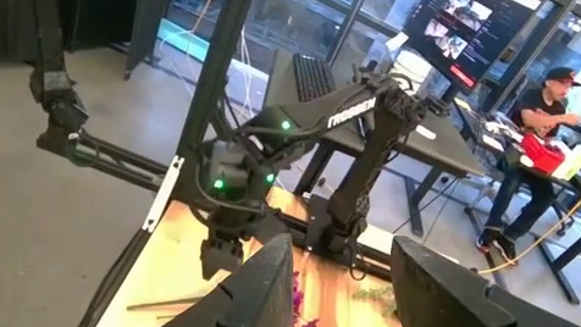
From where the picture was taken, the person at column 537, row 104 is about 295 cm away.
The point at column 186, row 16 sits 352 cm from the camera.
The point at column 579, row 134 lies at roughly 345 cm from the camera.
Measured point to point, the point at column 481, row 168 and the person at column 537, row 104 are 207 cm apart.
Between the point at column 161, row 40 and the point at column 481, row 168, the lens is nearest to the point at column 481, row 168.
